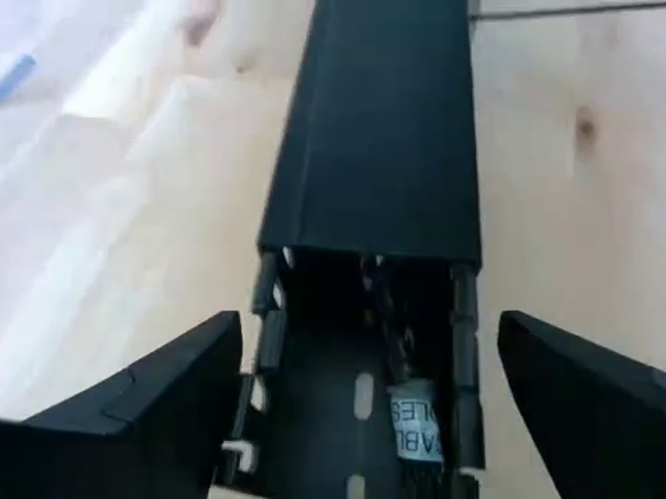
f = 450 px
What's the camera's distance to the bar at (371, 139)? 109 mm.
Let me know the depth of the point at (126, 75). The camera is 223 mm from the point at (126, 75).
please estimate depth for the point at (164, 69) Maybe 224 mm.
Which is closest to the camera between the point at (655, 311) and the point at (129, 144)? The closer one is the point at (655, 311).
Which is nearer in depth, the point at (92, 257) or the point at (607, 36)? I'd say the point at (92, 257).
what's the real distance the bar at (371, 139) to the point at (655, 311) Somewhere around 114 mm.
What's the distance to the point at (156, 49) from the camera position? Its depth is about 233 mm.
